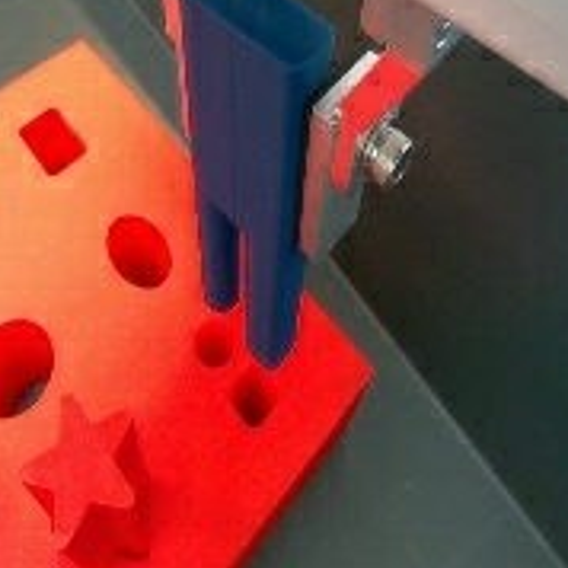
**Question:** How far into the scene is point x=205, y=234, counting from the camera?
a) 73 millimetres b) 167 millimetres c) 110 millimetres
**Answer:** b) 167 millimetres

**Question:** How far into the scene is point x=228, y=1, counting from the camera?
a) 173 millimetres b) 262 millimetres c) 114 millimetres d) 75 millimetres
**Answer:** c) 114 millimetres

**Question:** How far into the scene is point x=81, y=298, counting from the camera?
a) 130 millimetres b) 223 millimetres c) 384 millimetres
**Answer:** b) 223 millimetres

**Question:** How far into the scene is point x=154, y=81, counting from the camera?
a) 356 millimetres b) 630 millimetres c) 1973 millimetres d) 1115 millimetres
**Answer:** a) 356 millimetres

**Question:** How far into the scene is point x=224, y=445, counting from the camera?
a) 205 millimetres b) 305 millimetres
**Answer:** a) 205 millimetres

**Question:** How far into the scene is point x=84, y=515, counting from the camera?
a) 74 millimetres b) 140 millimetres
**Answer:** b) 140 millimetres

